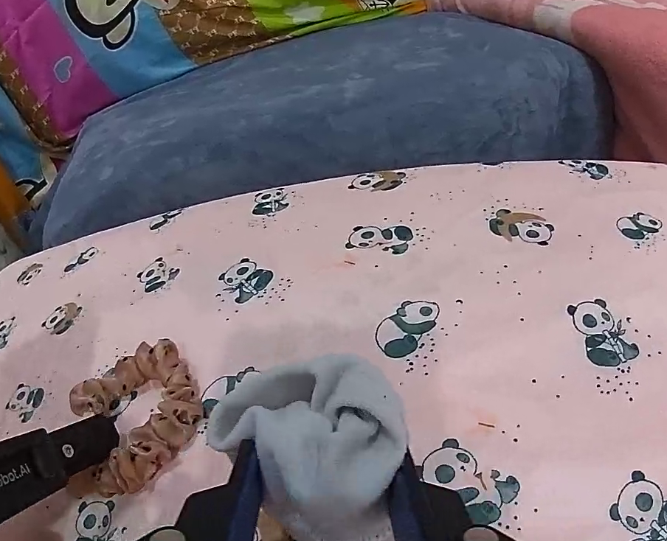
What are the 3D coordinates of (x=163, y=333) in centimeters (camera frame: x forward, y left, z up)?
(22.9, 9.0, -3.2)

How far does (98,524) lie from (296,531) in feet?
0.324

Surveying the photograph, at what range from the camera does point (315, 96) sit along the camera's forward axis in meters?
0.479

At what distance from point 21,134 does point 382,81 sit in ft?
2.030

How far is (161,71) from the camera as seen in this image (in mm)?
700

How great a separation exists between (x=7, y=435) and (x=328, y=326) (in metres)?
0.197

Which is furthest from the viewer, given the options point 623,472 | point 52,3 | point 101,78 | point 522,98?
point 101,78

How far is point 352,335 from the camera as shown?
197 mm

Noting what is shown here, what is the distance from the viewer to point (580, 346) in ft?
0.546

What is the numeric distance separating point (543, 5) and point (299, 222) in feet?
1.811

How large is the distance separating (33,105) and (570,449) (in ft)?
2.781

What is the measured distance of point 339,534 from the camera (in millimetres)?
109

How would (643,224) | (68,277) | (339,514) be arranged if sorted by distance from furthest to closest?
1. (68,277)
2. (643,224)
3. (339,514)

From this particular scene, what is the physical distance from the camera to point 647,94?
0.410 m

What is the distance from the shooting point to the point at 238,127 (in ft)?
1.474

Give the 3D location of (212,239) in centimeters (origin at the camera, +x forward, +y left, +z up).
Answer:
(28.6, 7.7, 2.1)

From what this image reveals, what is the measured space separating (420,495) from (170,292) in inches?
8.04

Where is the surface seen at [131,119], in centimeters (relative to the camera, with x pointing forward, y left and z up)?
(57.2, 27.6, 21.9)

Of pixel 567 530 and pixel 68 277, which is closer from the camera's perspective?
pixel 567 530

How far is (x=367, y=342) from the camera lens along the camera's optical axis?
192 mm

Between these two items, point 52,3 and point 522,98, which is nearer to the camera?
point 522,98

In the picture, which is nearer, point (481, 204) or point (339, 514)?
point (339, 514)

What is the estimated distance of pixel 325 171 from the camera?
457 mm
